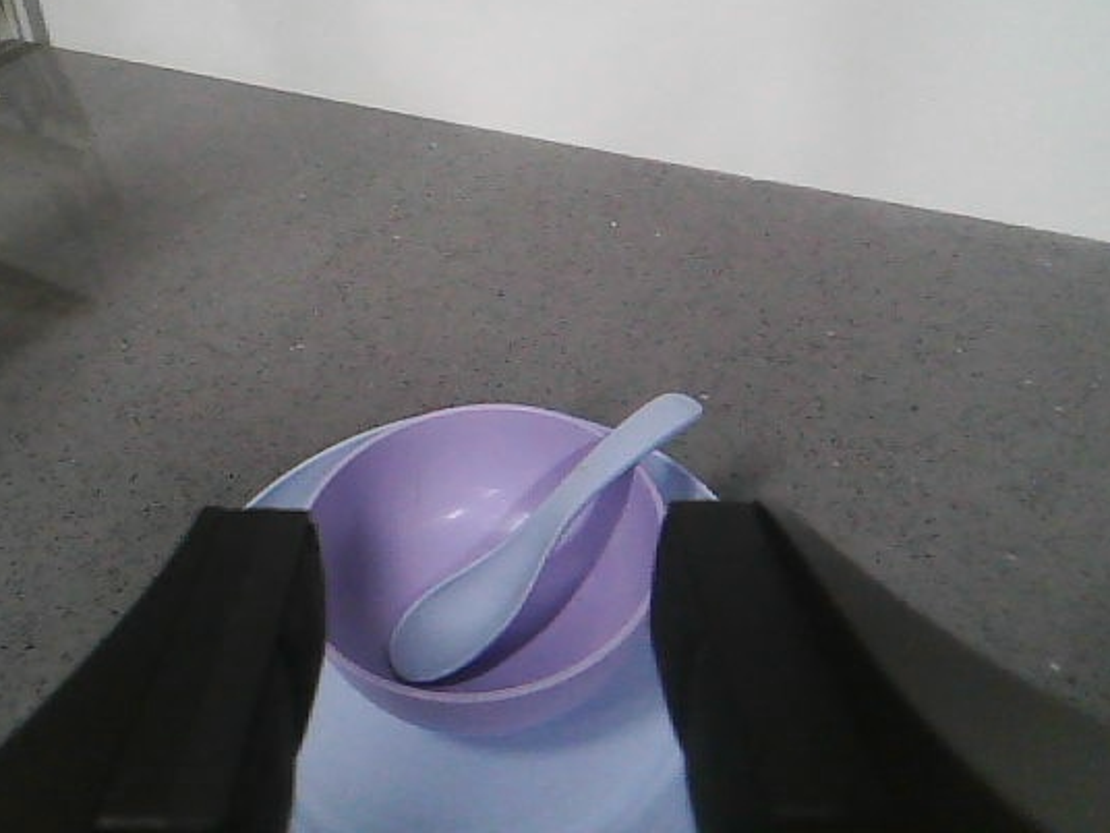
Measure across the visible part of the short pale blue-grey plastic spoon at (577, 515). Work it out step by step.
Real span ~ 14.9 cm
Edge pixels: (396, 672), (701, 408)
Apparent span = sqrt((701 - 396)**2 + (672 - 408)**2) = 403 px
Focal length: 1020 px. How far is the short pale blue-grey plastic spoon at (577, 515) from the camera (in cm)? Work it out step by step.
Distance from the camera = focal length * real span / apparent span = 1020 * 14.9 / 403 = 37.7 cm
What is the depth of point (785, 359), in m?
0.517
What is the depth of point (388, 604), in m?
0.400
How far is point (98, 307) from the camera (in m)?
0.625
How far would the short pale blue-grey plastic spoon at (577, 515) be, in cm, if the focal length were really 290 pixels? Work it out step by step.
Distance from the camera = focal length * real span / apparent span = 290 * 14.9 / 403 = 10.7 cm
